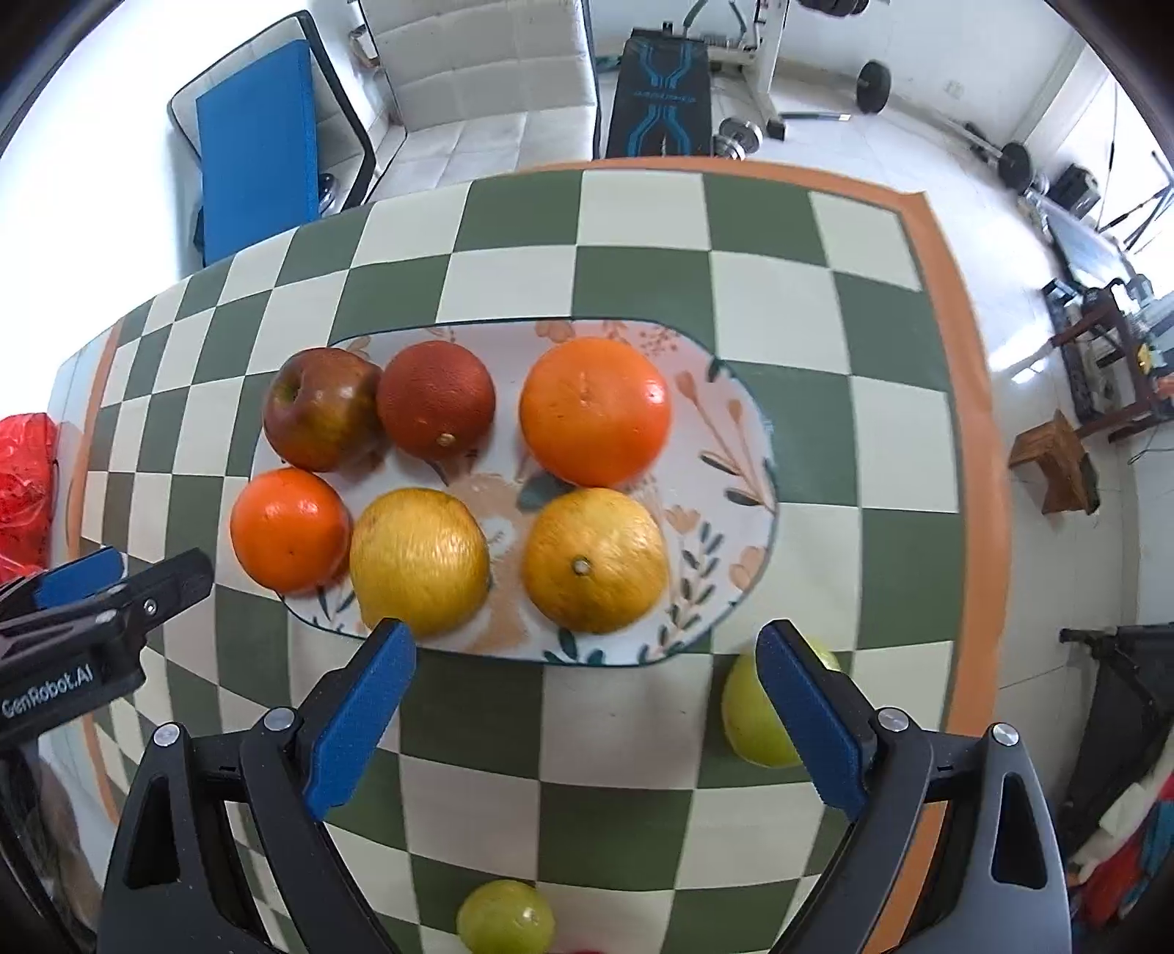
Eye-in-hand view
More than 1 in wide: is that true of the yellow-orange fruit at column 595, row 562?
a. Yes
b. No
a. Yes
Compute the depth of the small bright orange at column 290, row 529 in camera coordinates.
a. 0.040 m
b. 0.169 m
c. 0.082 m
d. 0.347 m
b. 0.169 m
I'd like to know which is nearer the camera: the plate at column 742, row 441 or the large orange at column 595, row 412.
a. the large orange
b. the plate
a. the large orange
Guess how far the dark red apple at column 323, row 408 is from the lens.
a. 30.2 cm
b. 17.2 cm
b. 17.2 cm
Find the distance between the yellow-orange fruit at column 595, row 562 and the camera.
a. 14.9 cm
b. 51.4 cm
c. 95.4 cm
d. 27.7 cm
a. 14.9 cm
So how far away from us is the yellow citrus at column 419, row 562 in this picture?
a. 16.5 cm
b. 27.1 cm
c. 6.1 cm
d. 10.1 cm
a. 16.5 cm
